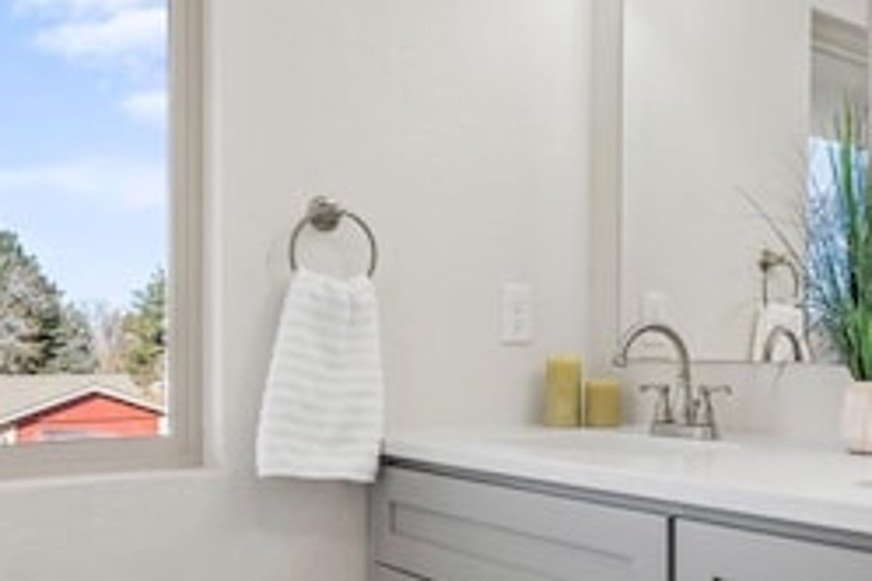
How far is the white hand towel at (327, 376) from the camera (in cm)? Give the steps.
Opposite edges: (338, 275), (314, 480)
Actual size ~ 36.2 cm
Size in the image = sqrt((338 - 314)**2 + (480 - 275)**2) = 206 px
Focal length ~ 990 px
Depth = focal length * actual size / size in the image = 990 * 36.2 / 206 = 174.0 cm
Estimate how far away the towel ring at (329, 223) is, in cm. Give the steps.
Opposite edges: (286, 247), (379, 247)
Actual size ~ 17.0 cm
Size in the image = 379 - 286 = 93 px
Depth = focal length * actual size / size in the image = 990 * 17.0 / 93 = 181.0 cm
